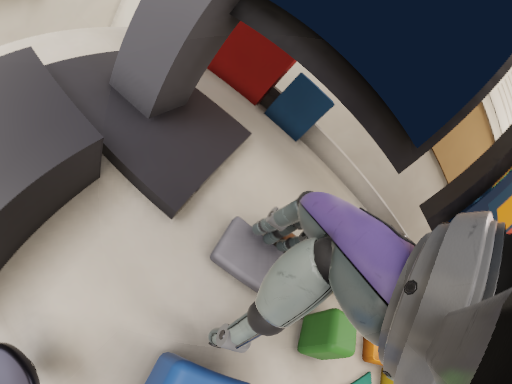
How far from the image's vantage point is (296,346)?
16.8 centimetres

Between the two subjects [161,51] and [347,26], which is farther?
[161,51]

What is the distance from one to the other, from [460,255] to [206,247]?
0.606 feet

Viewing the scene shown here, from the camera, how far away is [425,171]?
3.206ft

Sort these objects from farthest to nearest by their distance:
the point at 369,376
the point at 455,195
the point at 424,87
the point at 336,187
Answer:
1. the point at 336,187
2. the point at 455,195
3. the point at 369,376
4. the point at 424,87

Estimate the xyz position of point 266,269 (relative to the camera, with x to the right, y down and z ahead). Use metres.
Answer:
(0.011, 0.078, 0.191)

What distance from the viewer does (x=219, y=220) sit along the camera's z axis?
210 mm

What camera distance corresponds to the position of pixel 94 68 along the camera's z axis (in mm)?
183

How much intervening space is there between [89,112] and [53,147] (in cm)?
9.7

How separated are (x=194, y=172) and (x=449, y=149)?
1.42 meters

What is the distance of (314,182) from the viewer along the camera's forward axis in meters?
0.42

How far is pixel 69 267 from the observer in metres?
0.09

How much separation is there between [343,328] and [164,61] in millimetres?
324

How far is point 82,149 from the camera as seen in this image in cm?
10.0

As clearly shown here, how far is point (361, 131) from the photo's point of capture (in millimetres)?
1011

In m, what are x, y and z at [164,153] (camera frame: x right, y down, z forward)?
(-0.096, -0.040, 0.193)

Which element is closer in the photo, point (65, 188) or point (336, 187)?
point (65, 188)

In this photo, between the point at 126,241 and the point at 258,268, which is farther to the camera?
the point at 258,268

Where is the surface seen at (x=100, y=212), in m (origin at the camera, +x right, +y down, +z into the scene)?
(-0.130, 0.017, 0.132)

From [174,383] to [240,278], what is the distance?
0.12 m

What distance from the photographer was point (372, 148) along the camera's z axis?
3.412ft

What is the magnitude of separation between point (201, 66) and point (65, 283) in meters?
0.27

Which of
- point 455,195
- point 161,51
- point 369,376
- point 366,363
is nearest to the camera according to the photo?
point 161,51
